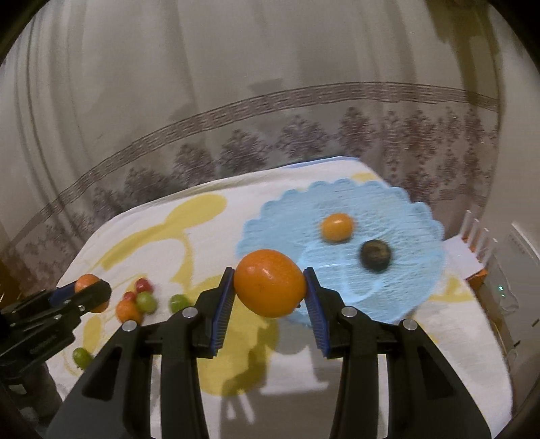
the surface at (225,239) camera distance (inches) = 12.8
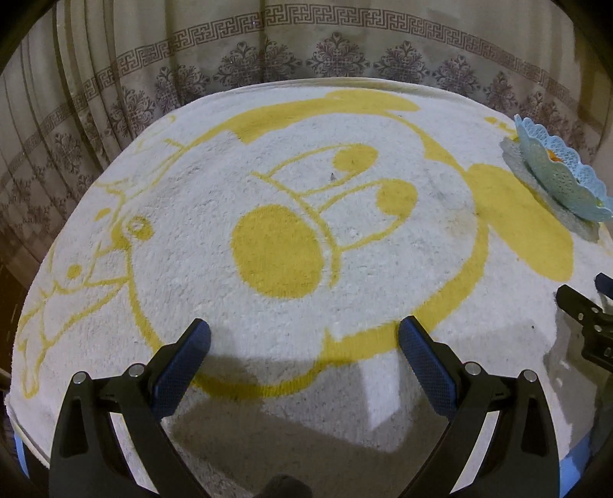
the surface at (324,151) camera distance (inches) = 8.4
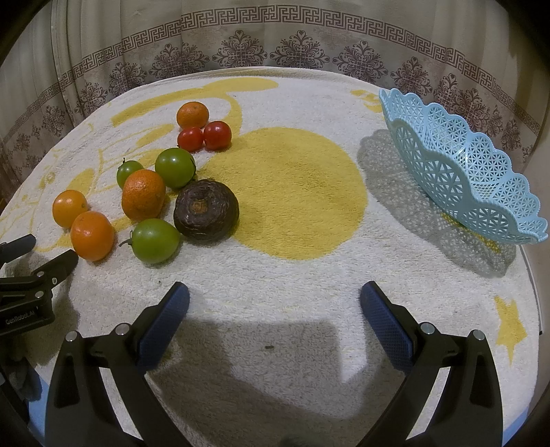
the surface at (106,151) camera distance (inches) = 8.2
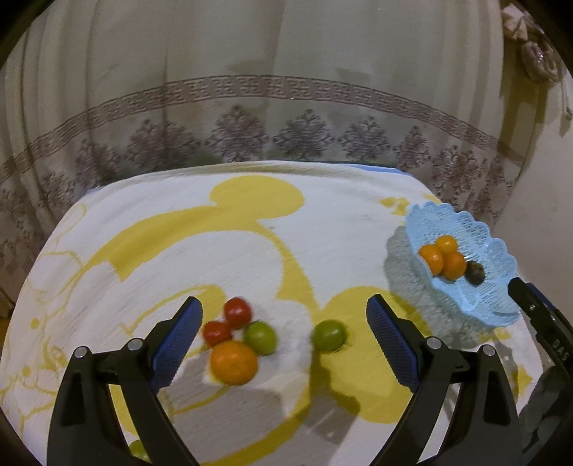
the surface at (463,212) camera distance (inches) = 10.6
